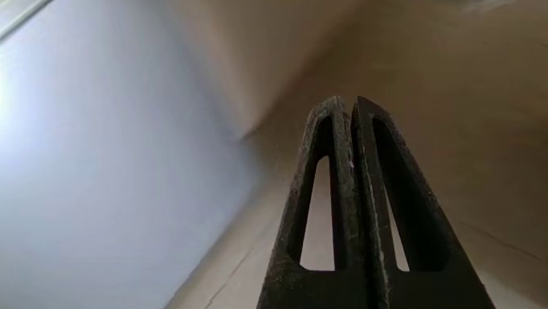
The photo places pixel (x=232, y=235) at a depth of 129 cm.
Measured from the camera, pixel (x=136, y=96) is 89 cm away.
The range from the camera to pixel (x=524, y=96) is 132 cm.
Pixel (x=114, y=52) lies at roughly 82 cm from the camera.
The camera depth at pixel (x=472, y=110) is 133 cm.
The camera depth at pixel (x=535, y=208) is 114 cm.
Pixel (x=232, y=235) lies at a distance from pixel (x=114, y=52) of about 60 cm.
